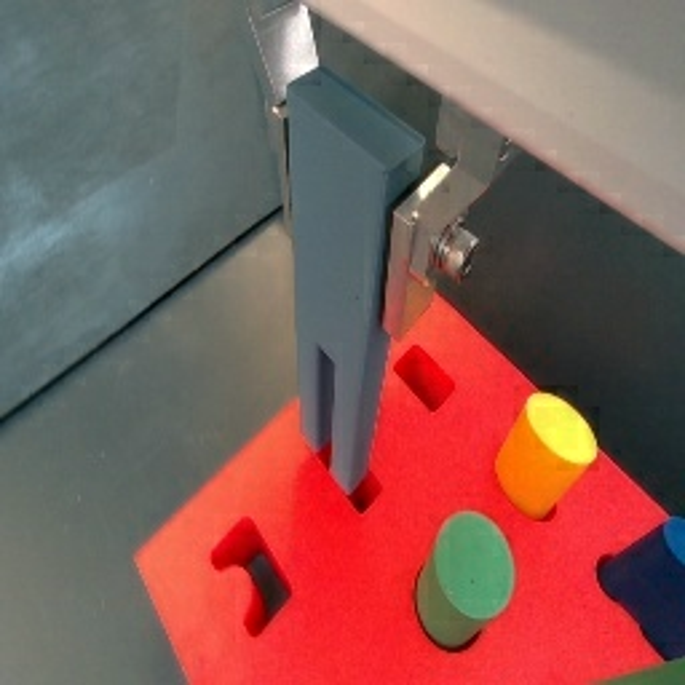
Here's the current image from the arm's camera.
Q: How far away from the viewer does the spot at pixel (408, 557) sit, in mm? Roughly is fine. Don't use digits.
A: two hundred twenty-one millimetres
Q: How far away from the viewer does the spot at pixel (252, 255) sit, in mm? Roughly is fine. Don't use digits.
A: three hundred ninety-one millimetres
Q: How far away from the viewer does the spot at pixel (263, 319) sit, in mm? Roughly is fine. Don't use digits.
A: three hundred fifty-six millimetres
Q: How far away from the viewer does the spot at pixel (242, 156) sit, in mm? Roughly is fine. Don't use digits.
A: three hundred ninety-nine millimetres
Q: How far away from the viewer does the spot at pixel (306, 335) sit, in mm? Roughly is fine. Don't use digits.
A: one hundred seventy-nine millimetres
Q: How far away from the viewer does the spot at pixel (405, 234) sit, in mm? Roughly is fine. Don't use digits.
A: one hundred ten millimetres
